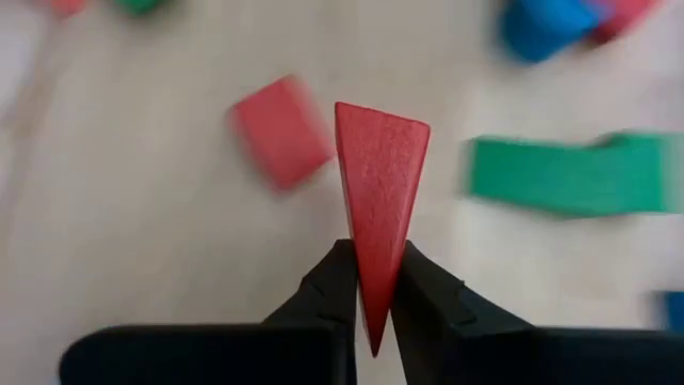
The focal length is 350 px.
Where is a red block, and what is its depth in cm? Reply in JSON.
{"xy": [281, 126], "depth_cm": 13.8}
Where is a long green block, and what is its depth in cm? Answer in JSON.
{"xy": [606, 178], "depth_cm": 15.5}
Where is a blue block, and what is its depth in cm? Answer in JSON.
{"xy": [545, 25], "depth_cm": 16.0}
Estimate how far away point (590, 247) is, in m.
0.170
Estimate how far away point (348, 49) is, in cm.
16.9
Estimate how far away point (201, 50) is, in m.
0.159
